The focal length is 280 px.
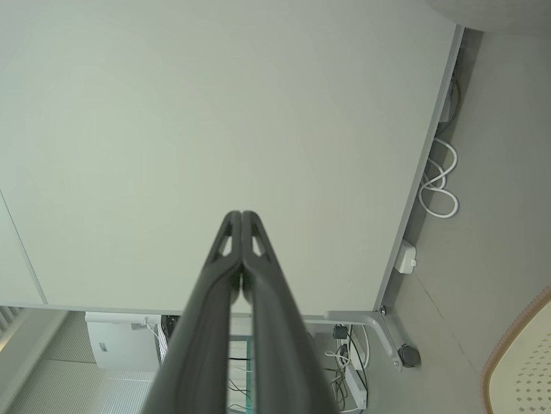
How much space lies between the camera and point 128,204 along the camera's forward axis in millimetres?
752

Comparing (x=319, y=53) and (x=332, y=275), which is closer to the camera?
(x=319, y=53)

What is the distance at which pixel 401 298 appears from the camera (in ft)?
3.232

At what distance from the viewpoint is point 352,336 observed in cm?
141.4

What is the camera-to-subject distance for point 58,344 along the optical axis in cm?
248.5

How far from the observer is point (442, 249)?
79.0cm

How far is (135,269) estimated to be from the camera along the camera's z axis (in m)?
0.865

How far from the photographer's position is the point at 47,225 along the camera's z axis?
762mm

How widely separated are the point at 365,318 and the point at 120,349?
1.083 meters

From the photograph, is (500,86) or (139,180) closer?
(500,86)

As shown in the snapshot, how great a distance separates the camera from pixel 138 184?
2.379 feet

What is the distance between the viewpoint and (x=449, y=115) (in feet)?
2.430

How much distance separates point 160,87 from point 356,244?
0.688m

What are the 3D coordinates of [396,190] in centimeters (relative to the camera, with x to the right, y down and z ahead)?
(32.5, -4.6, 79.3)

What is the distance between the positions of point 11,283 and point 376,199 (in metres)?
1.221

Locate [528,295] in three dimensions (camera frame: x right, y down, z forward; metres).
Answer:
(0.465, 0.162, 0.546)

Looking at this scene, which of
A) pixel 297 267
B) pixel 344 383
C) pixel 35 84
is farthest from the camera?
pixel 344 383

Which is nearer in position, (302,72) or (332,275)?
(302,72)

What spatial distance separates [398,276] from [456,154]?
1.526ft

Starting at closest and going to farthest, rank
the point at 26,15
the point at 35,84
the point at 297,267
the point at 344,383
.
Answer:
the point at 26,15
the point at 35,84
the point at 297,267
the point at 344,383

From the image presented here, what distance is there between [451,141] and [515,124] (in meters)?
0.178

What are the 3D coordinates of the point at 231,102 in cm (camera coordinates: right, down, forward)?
(-10.3, -24.4, 64.7)

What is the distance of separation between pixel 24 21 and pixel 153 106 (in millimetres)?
317
